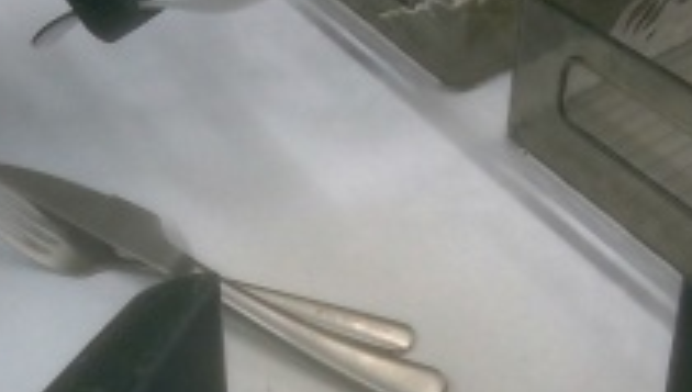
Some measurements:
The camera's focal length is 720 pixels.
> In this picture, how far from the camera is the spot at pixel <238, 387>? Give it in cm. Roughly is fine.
25cm.
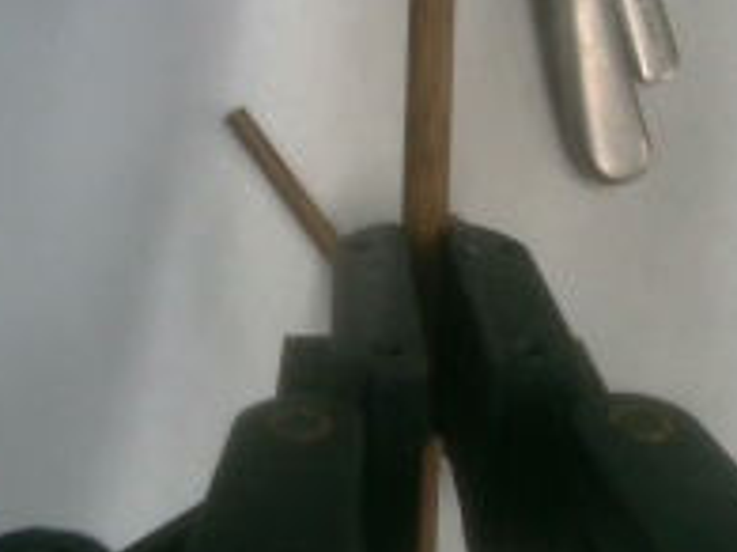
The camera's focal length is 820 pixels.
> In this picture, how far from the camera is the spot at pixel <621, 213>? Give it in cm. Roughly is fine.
20cm.
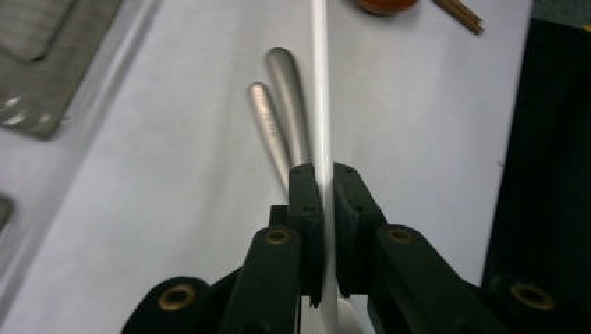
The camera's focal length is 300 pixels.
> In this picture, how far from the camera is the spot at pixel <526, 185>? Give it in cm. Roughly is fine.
21cm.
